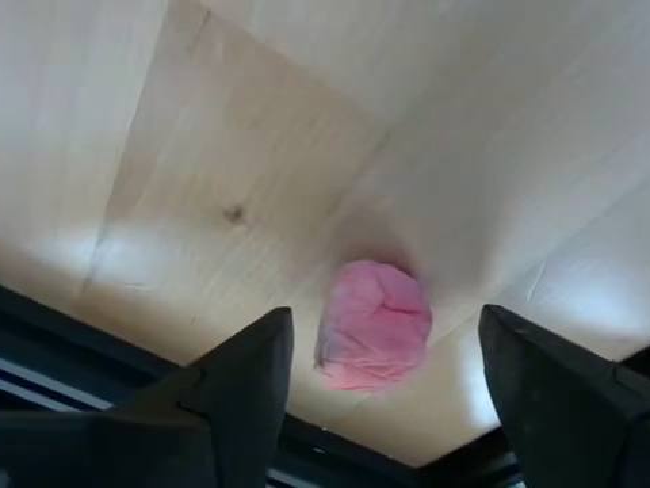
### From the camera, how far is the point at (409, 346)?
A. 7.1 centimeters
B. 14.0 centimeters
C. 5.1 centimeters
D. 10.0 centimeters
D. 10.0 centimeters

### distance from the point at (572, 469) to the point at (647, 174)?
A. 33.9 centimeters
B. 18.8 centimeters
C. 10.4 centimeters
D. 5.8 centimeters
D. 5.8 centimeters

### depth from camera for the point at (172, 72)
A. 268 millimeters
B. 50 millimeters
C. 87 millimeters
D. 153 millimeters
C. 87 millimeters

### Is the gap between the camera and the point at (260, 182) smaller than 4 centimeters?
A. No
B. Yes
A. No

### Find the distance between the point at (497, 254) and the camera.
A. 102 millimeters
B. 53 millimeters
A. 102 millimeters

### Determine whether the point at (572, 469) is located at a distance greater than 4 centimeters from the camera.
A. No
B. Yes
B. Yes

